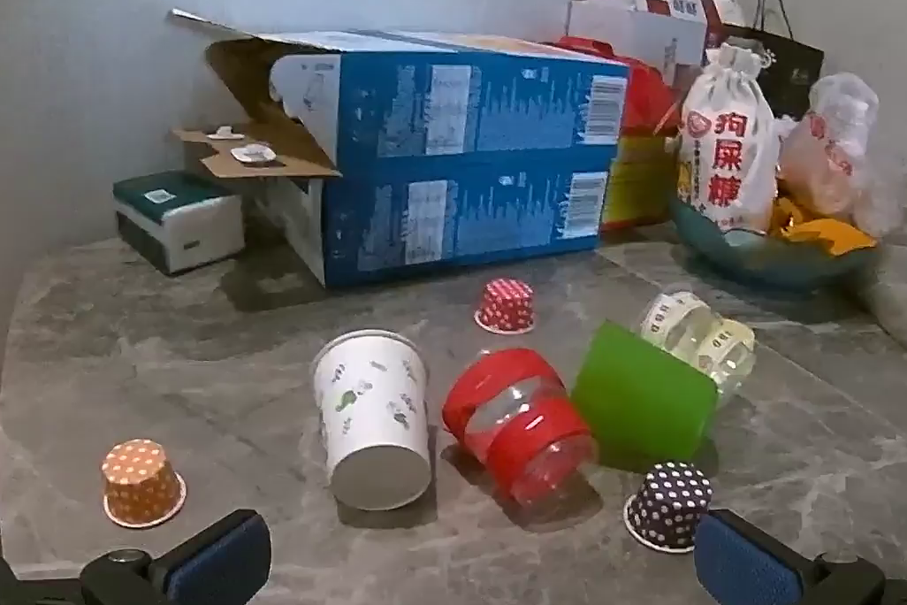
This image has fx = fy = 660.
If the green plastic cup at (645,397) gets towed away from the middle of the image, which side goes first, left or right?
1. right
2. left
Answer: 1
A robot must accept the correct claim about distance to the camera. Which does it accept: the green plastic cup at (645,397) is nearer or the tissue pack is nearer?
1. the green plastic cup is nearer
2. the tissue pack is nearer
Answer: 1
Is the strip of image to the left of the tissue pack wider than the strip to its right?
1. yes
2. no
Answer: 2
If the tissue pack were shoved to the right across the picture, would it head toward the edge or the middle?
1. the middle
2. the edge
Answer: 1
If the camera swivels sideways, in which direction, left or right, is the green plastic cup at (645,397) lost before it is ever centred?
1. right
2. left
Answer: 2
